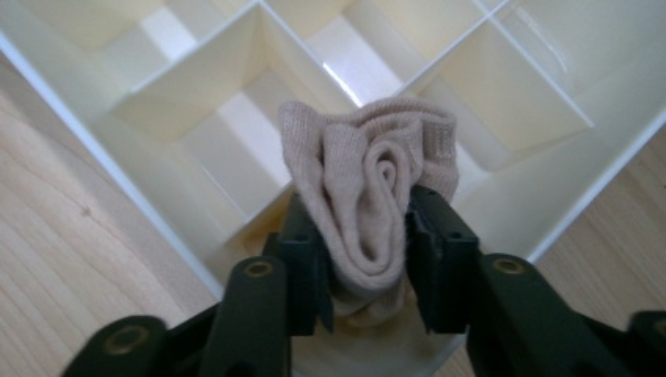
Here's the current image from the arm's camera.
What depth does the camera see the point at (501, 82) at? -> I'd say 144 millimeters.
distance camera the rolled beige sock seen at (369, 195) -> It's 83 millimeters away.
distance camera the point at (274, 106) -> Estimated at 163 millimeters.
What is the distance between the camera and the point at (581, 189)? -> 95 millimeters, roughly.
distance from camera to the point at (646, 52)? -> That's 142 millimeters.
